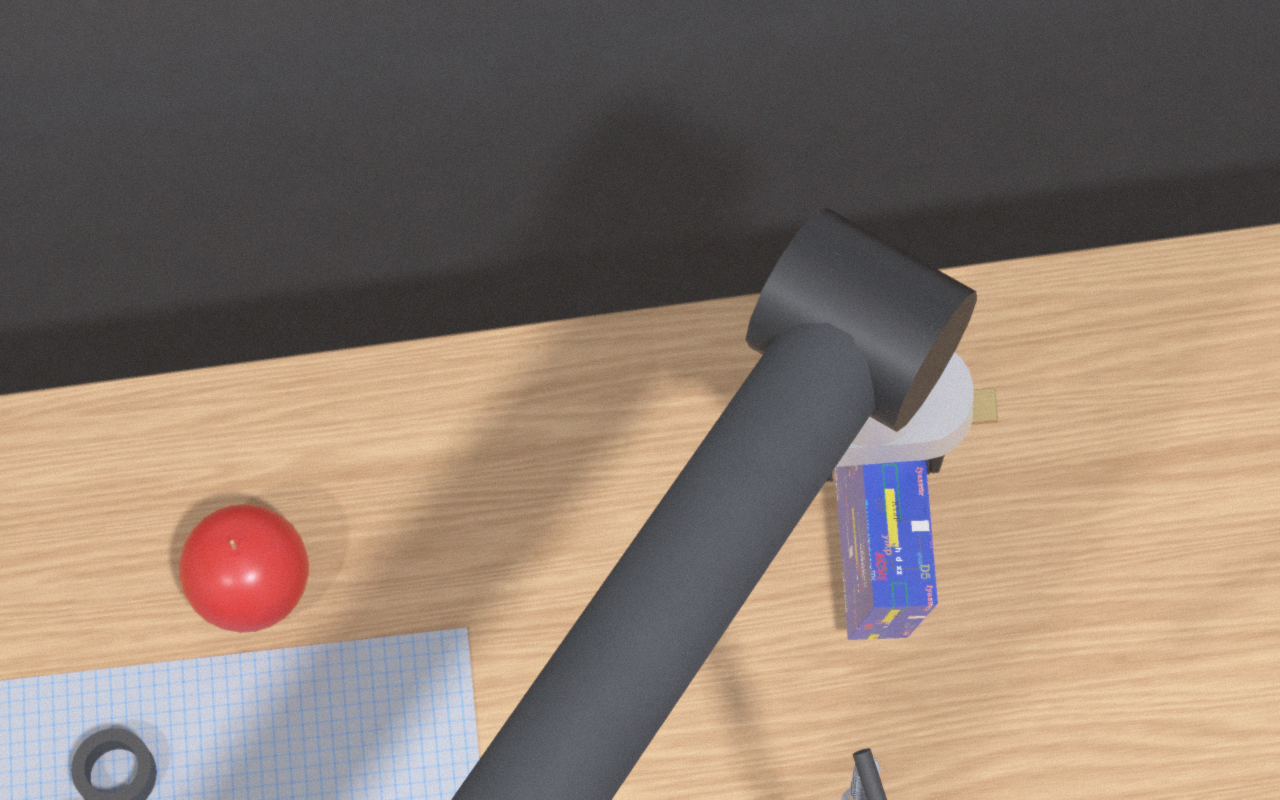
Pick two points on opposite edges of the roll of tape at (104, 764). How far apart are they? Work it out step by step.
True span ≈ 5.0 cm
Edge pixels: (72, 764), (155, 764)
Span in pixels = 155 − 72 = 83 px
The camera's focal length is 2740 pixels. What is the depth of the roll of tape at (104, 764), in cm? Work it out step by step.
Distance from the camera = focal length × true span / span in pixels = 2740 × 5.0 / 83 = 165.1 cm
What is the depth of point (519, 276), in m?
2.19
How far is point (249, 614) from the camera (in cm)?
163.3
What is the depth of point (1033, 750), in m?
1.64
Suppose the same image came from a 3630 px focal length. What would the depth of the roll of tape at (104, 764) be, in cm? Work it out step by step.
Distance from the camera = focal length × true span / span in pixels = 3630 × 5.0 / 83 = 218.7 cm
